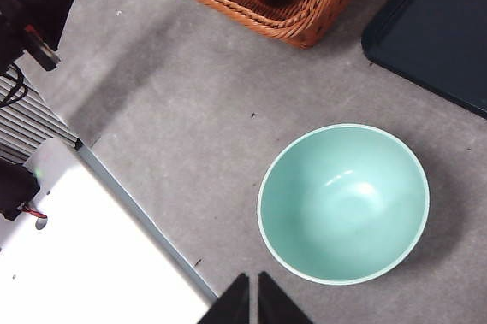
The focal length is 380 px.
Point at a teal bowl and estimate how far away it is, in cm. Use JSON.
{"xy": [344, 196], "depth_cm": 32.6}
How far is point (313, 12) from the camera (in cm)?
32.6
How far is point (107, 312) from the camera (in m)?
0.383
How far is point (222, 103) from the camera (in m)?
0.413
